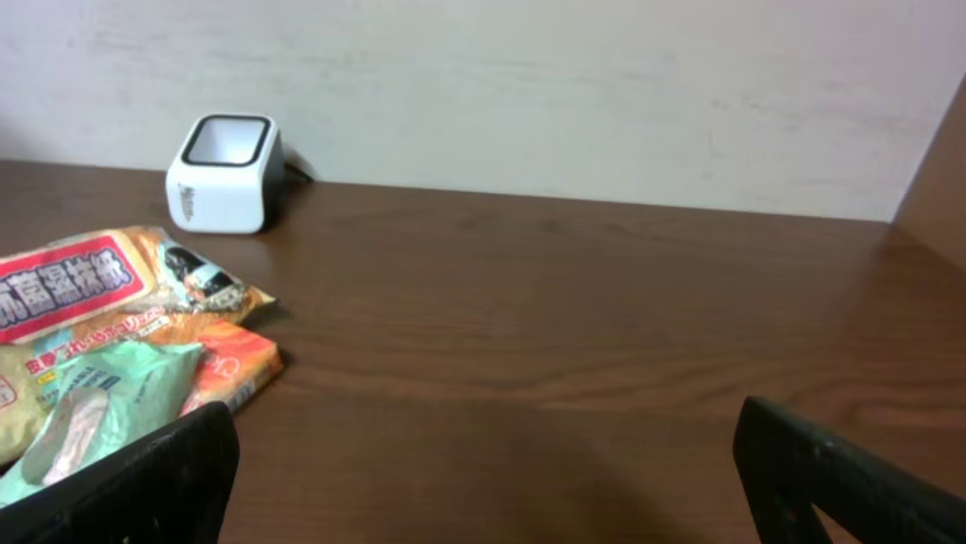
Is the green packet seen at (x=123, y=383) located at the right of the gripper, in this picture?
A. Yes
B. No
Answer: B
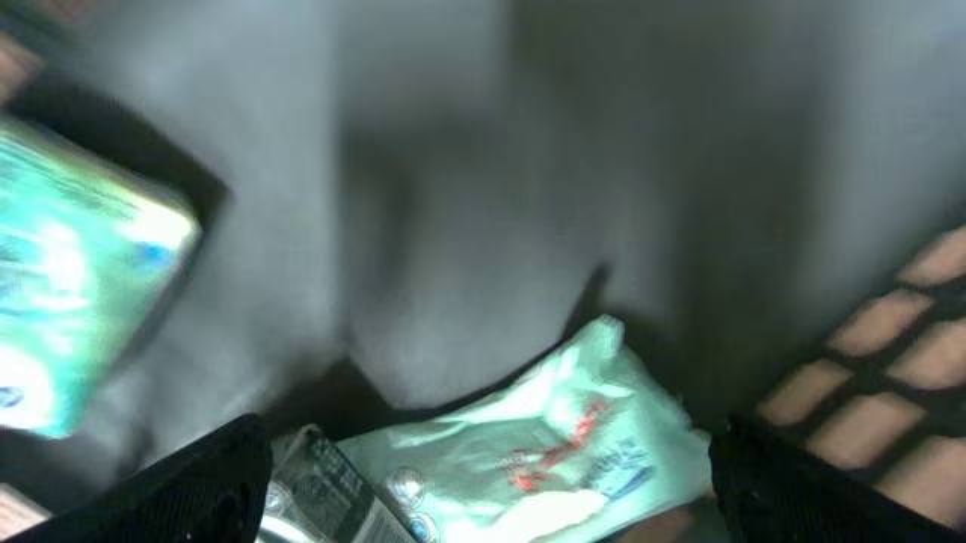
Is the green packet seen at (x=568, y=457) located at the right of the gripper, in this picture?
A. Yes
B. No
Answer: A
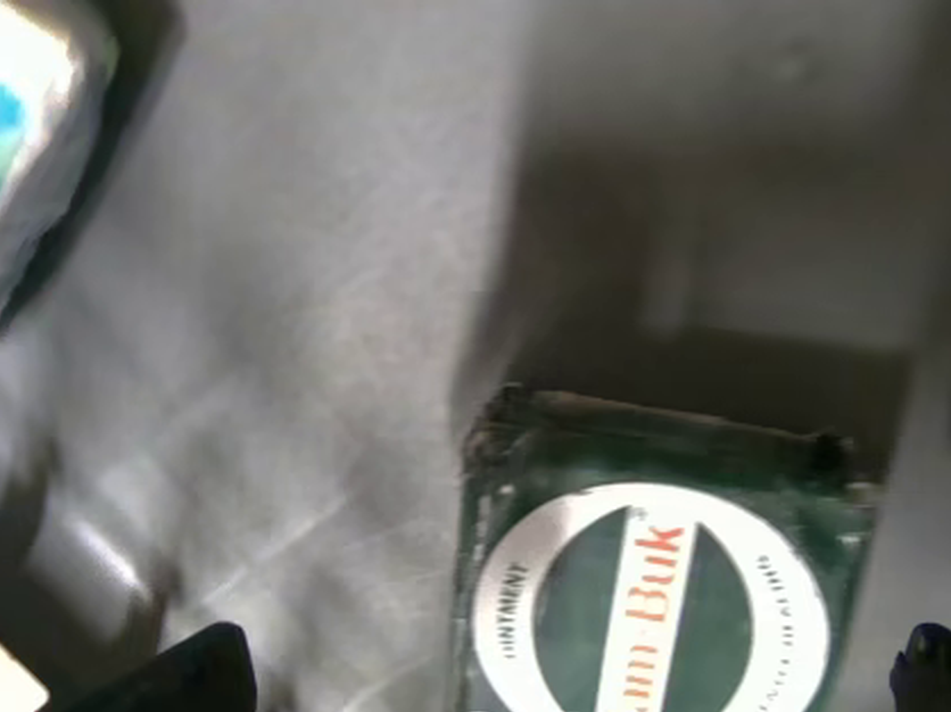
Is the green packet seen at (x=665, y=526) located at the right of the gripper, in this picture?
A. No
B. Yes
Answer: B
